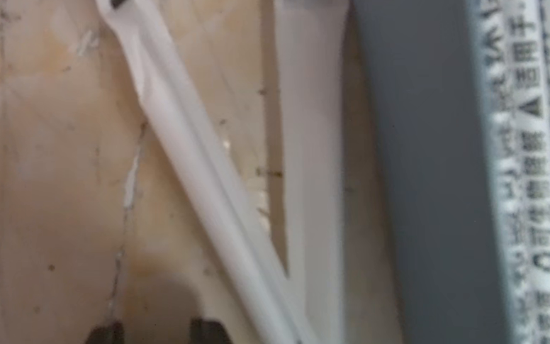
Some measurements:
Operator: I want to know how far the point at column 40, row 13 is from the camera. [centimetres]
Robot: 7.6 cm
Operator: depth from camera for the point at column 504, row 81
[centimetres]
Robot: 9.7 cm
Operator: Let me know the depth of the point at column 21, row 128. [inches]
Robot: 3.2 in
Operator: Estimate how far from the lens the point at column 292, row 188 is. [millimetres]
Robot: 99 mm
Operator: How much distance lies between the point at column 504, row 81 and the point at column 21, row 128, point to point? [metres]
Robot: 0.088 m
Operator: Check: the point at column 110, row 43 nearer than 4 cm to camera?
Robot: no
